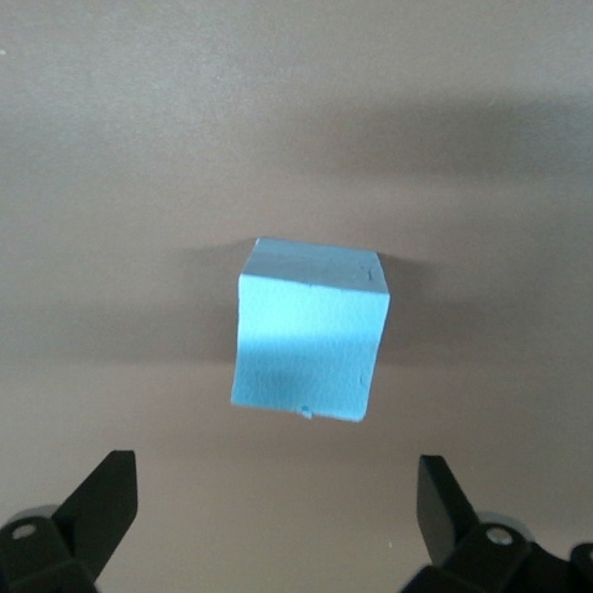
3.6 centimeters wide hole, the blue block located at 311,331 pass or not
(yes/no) No.
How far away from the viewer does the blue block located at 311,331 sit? Roughly 0.184 meters.
